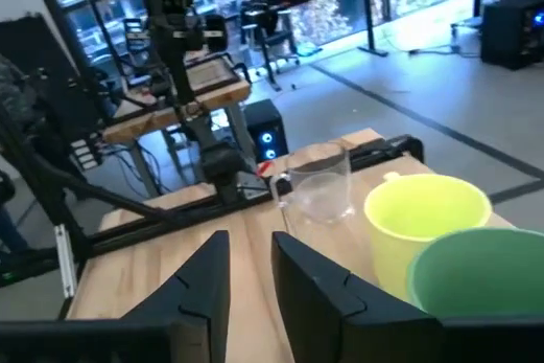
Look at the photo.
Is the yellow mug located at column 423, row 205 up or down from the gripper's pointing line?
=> down
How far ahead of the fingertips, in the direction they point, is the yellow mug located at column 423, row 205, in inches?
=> 6.9 inches
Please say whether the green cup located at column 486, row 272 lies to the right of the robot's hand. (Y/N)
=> Y
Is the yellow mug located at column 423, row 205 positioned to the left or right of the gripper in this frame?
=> right
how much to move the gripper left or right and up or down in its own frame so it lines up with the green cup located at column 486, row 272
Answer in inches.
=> 5.5 inches right, 2.3 inches down
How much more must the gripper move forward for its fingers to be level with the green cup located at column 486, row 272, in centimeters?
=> 6.9 centimeters
